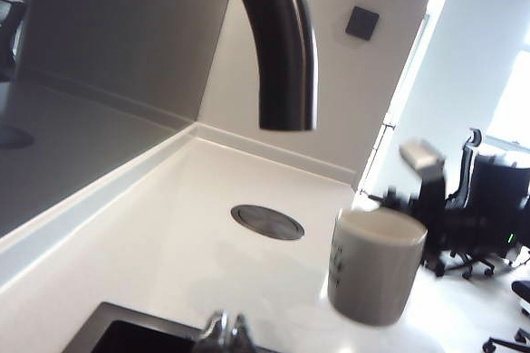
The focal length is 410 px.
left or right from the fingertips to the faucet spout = right
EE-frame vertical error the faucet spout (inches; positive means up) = 1.9
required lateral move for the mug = right
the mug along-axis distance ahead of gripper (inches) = 8.7
